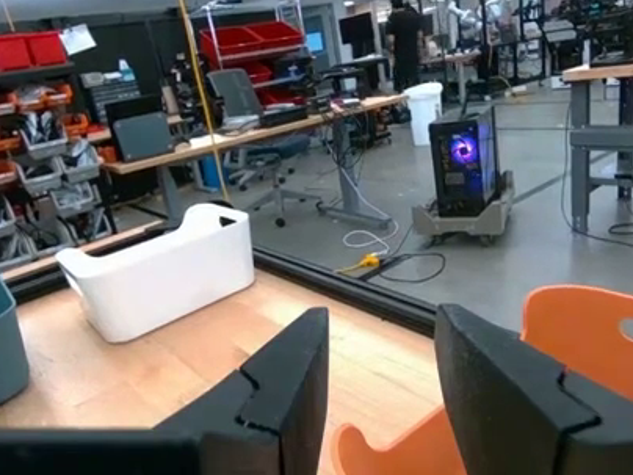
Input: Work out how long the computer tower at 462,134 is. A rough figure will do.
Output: 0.6m
